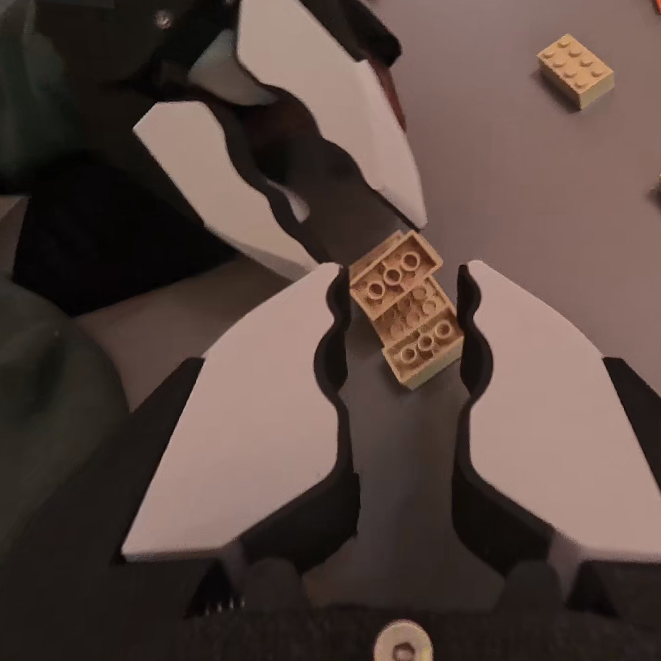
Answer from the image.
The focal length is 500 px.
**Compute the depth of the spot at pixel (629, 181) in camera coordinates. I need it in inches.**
7.0 inches

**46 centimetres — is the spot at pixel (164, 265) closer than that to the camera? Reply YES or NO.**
YES

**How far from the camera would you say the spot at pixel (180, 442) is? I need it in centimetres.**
8.2 centimetres

